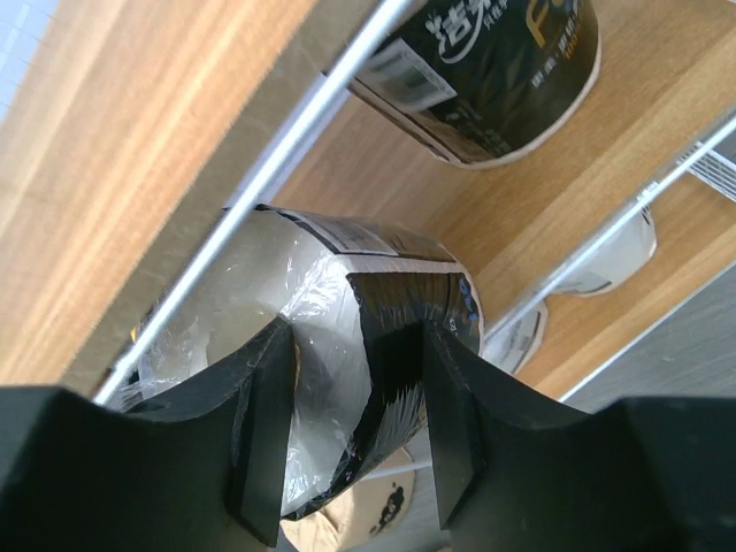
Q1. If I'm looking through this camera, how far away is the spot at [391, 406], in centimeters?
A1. 12.6cm.

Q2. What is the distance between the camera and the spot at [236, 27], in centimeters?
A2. 8.3cm.

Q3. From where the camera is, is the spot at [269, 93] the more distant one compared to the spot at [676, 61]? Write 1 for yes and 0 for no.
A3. 0

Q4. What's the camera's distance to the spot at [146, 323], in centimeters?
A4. 10.2cm.

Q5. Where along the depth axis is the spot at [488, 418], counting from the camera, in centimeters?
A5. 7.0cm.

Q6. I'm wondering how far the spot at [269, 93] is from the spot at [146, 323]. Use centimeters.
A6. 6.0cm.

